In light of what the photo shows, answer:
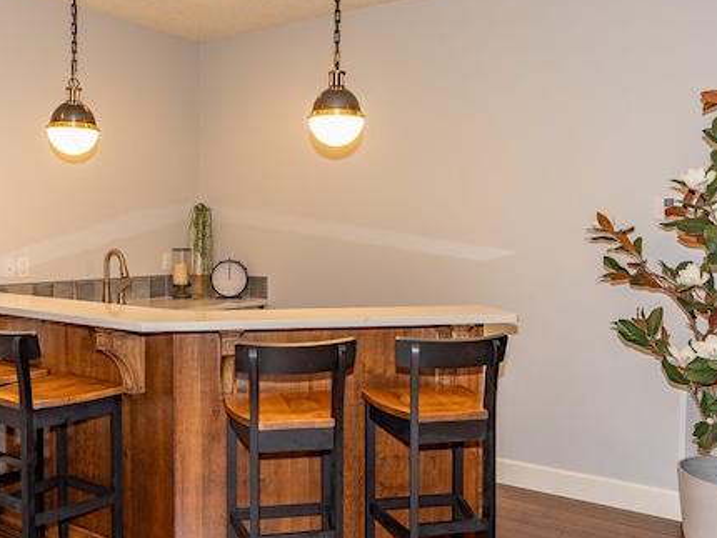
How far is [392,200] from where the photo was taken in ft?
15.0

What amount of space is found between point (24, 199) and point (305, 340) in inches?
91.7

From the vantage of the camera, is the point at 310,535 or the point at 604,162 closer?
the point at 310,535

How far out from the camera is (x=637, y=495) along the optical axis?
12.4ft

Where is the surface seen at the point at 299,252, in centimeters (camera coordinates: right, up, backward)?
(-39, 11, -501)

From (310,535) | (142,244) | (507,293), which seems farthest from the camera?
(142,244)

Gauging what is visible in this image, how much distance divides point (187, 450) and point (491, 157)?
231 cm

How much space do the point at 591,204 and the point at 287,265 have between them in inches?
81.4

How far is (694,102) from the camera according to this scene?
3599 millimetres

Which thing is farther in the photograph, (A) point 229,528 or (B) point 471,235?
(B) point 471,235

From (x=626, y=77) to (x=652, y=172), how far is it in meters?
0.49

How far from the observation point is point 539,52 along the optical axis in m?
4.02

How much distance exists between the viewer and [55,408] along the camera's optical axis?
9.09 ft

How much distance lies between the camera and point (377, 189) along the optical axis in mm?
4632

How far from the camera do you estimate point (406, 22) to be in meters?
4.47

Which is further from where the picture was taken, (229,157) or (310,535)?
(229,157)

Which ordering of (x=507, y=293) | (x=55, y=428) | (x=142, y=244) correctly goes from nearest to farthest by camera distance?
(x=55, y=428), (x=507, y=293), (x=142, y=244)

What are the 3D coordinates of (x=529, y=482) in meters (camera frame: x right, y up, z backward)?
(0.93, -1.16, -4.11)

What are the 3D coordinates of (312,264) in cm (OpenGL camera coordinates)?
(-30, 3, -494)

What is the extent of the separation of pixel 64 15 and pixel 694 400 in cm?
406

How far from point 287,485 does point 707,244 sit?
1.90m

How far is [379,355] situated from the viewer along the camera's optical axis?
9.99 feet

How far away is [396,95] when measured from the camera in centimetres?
453
